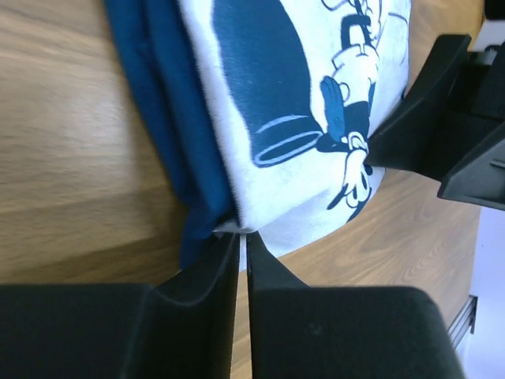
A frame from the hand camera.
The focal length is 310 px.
Prompt: The blue cloth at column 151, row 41, left of the hand or right of it?
a: left
b: right
Response: a

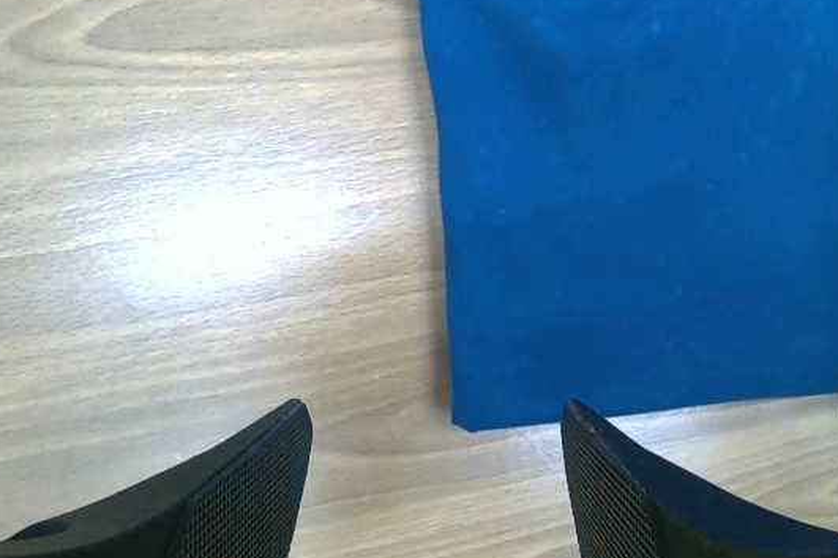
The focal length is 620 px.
Prompt: The blue cloth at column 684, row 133, left of the hand or right of it?
a: right
b: left
Response: a

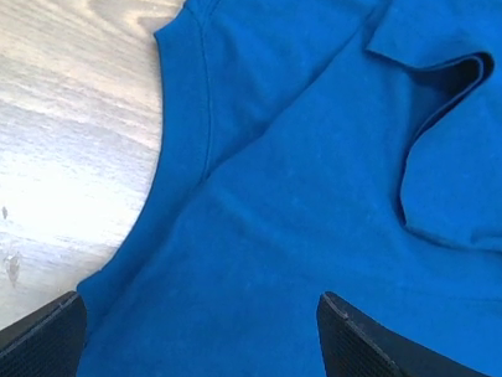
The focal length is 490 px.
Prompt: The blue t-shirt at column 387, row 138, left of the hand or right of it?
a: left
b: right
Response: b

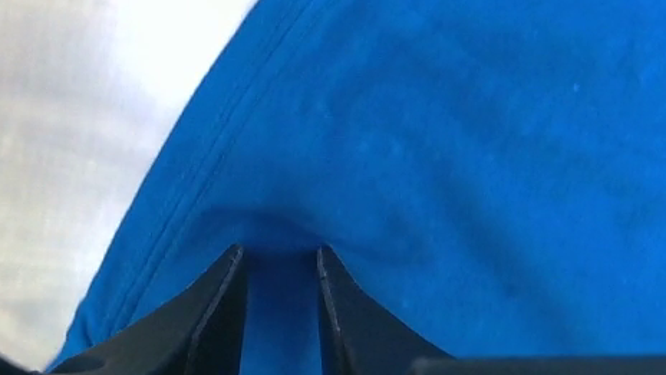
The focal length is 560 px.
Prompt: The blue t-shirt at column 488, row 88, left of the hand or right of it?
a: left
b: right
Response: b

